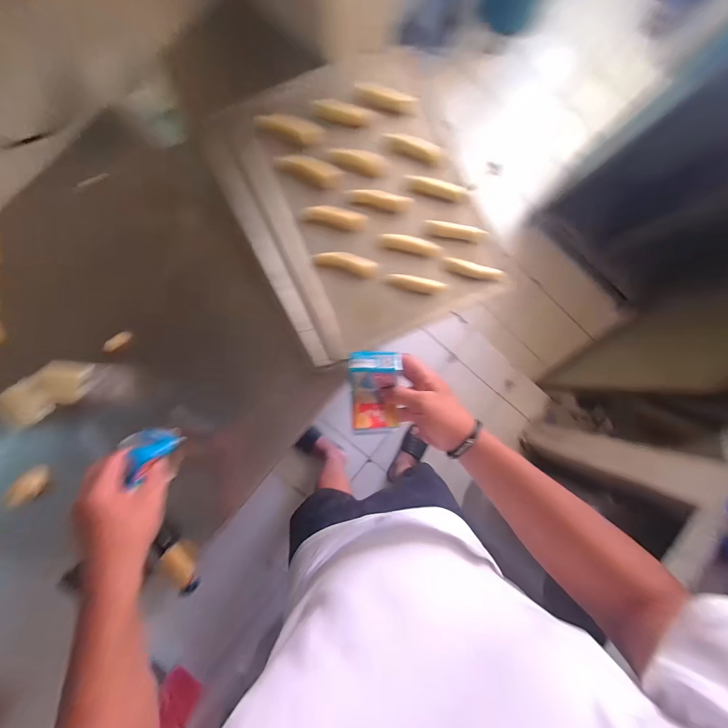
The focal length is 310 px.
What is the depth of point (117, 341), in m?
0.50
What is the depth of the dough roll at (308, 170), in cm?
50.6
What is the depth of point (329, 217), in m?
0.51
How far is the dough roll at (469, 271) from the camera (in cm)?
51.1
